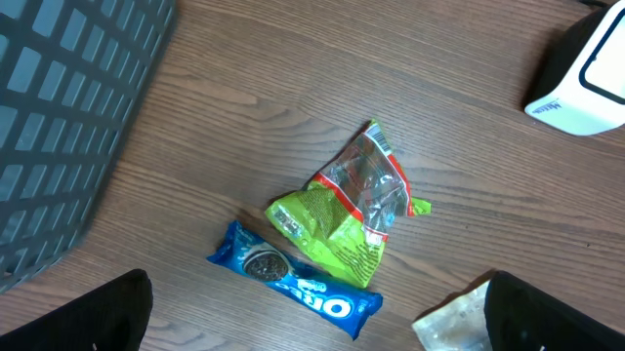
best vertical move in the frame to get away from the packet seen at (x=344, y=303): up
For the packet versus the snack bag seen at (x=335, y=215) in the camera frame, the vertical direction is down.
Direction to move the gripper sideways, away from the snack bag seen at (x=335, y=215): left.
Best lateral move for the gripper to clear the packet: left.
